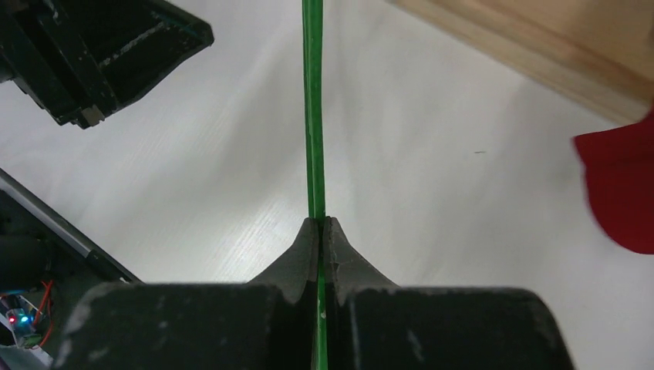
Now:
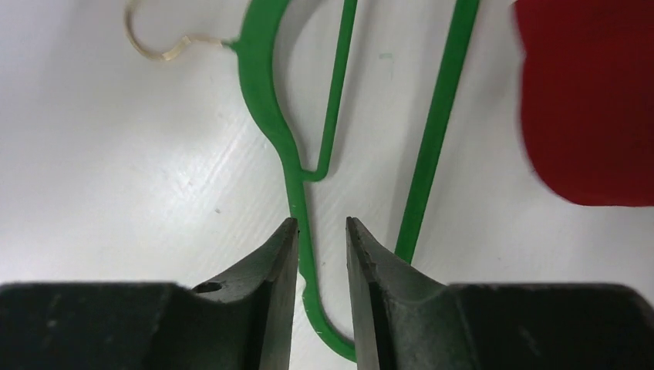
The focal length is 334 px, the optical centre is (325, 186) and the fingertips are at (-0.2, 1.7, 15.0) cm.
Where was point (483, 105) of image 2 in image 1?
[553, 186]
